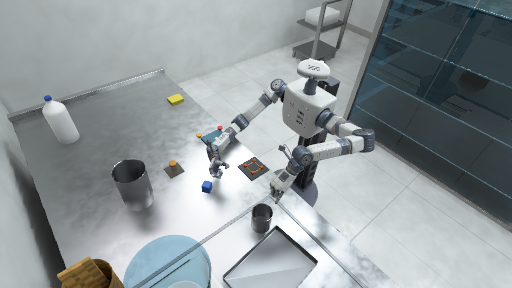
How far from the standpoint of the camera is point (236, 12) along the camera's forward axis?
151.49 inches

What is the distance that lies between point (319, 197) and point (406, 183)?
937 millimetres

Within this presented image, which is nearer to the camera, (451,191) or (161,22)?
(451,191)

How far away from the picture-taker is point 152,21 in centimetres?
318.5

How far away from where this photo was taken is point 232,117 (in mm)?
3440

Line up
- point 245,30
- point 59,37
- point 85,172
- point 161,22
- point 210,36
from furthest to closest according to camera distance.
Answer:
point 245,30 → point 210,36 → point 161,22 → point 59,37 → point 85,172

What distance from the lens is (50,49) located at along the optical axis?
8.892 feet

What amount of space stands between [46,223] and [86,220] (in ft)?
2.344

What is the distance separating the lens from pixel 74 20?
2.703 meters

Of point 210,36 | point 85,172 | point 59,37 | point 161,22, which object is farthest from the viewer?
point 210,36

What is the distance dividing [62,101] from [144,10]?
5.083ft

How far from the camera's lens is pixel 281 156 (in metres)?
3.022

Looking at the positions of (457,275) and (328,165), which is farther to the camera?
(328,165)

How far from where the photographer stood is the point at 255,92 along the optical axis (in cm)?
384.7

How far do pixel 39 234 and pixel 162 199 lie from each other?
2.384ft

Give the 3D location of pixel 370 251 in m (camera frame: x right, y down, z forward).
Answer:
(0.931, 0.874, 2.317)

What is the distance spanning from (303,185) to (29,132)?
196.2cm

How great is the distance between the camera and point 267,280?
4.125 feet

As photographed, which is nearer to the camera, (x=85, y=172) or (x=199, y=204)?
(x=199, y=204)

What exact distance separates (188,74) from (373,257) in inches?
122.13

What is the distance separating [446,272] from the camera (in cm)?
222.9

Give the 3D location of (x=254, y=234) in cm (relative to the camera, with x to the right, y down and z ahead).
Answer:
(-0.7, 44.9, 141.4)

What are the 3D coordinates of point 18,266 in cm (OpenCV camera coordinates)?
(-89.7, 46.3, 107.6)
